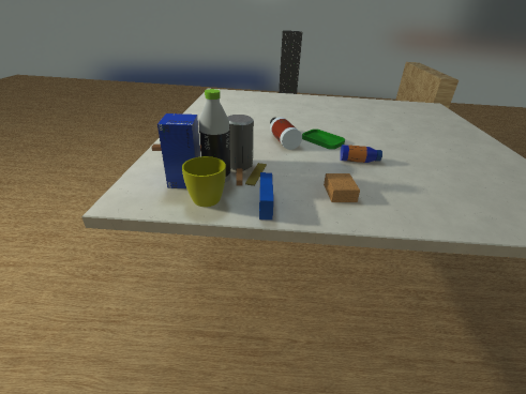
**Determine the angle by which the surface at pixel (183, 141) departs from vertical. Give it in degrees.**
0

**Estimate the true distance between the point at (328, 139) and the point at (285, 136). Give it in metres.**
0.165

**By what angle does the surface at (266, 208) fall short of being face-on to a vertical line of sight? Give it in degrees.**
90

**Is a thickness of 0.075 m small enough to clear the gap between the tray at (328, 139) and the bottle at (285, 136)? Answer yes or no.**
No

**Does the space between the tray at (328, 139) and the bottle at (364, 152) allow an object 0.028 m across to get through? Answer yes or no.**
Yes

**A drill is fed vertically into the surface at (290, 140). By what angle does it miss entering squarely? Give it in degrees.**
90

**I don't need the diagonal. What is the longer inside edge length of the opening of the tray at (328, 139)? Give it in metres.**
0.110

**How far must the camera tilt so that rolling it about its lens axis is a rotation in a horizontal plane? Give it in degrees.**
56

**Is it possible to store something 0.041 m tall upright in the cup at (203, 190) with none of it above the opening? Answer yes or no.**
Yes

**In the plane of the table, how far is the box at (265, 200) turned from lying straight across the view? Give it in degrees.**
90

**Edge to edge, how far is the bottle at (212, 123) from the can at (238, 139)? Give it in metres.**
0.015

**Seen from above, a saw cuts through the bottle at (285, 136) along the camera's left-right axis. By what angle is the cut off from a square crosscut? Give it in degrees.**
19

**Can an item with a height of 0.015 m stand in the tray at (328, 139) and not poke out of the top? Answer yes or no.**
No

